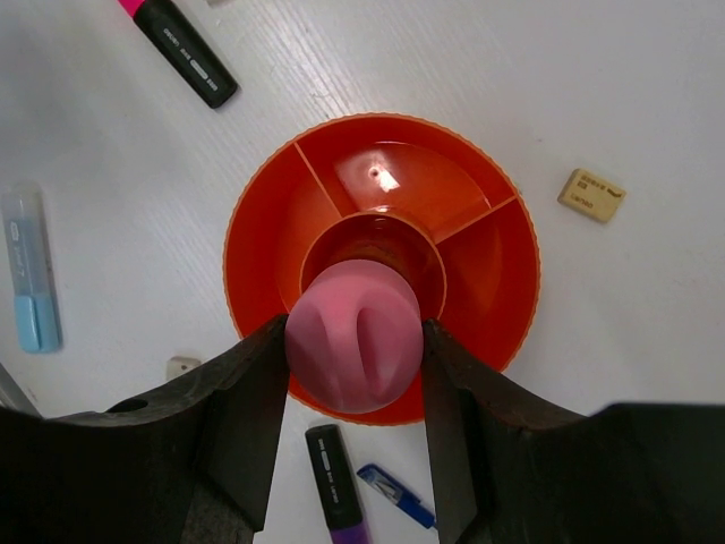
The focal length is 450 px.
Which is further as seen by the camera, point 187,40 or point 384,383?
point 187,40

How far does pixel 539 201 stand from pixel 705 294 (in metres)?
0.124

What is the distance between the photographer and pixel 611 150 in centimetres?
27.9

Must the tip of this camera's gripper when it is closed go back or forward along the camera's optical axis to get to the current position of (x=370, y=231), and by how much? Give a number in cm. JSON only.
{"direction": "forward", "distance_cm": 3.1}

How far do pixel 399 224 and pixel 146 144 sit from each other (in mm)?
219

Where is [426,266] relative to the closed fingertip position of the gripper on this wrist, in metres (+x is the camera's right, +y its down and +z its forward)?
(0.028, -0.020, 0.033)

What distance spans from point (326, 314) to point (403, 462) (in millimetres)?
234

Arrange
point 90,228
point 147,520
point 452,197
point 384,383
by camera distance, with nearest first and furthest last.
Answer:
point 147,520, point 384,383, point 452,197, point 90,228

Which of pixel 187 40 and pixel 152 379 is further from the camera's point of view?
pixel 152 379

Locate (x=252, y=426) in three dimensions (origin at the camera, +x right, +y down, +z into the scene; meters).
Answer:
(-0.027, 0.036, 0.100)

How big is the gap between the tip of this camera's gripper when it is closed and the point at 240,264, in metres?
0.097

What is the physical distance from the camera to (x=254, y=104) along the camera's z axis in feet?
0.966

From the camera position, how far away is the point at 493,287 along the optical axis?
0.789 feet

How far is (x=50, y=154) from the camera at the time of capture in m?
0.312

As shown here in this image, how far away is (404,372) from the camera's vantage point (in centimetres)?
13.2

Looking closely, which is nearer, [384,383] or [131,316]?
[384,383]

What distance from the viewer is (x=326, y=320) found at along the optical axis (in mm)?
128

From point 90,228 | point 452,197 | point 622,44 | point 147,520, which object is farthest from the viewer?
point 90,228

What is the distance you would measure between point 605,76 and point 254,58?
224 mm

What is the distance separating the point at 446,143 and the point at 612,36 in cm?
15.6

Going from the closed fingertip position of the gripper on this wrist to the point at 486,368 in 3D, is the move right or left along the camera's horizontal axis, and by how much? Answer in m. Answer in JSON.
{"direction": "right", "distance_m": 0.031}

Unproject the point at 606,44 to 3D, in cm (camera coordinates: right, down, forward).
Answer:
(14.4, -13.8, 27.0)

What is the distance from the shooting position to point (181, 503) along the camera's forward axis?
66mm

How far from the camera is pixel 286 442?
327 mm

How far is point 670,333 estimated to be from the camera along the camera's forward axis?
292mm

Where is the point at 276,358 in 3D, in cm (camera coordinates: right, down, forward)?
(-2.7, 2.5, 12.4)

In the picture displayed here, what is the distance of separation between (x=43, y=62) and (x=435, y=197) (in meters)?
0.289
